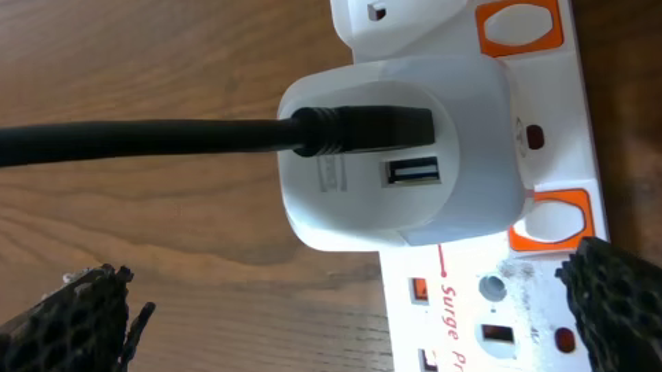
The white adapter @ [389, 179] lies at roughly 11.0 centimetres from the camera.
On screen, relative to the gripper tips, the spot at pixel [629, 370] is lower.
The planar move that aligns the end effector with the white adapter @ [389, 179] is 1.5 centimetres to the right and 1.4 centimetres up.
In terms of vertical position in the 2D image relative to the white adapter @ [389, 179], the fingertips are further down.
